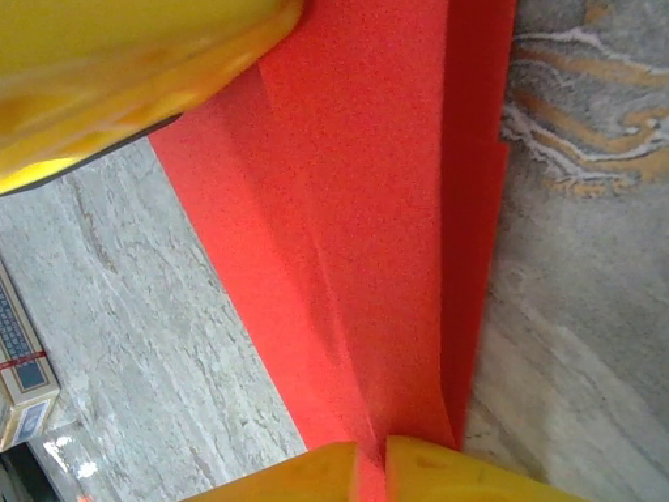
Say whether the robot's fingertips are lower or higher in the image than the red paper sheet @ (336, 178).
Lower

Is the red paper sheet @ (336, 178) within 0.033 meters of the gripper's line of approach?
No

